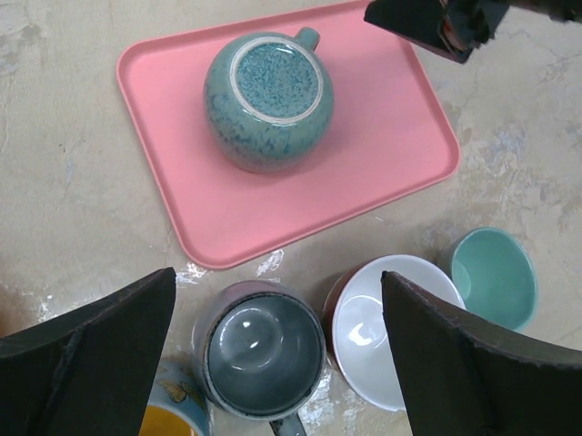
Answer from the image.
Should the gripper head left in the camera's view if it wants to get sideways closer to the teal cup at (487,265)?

no

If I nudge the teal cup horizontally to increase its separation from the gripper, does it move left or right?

right

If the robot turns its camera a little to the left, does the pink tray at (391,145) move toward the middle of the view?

no

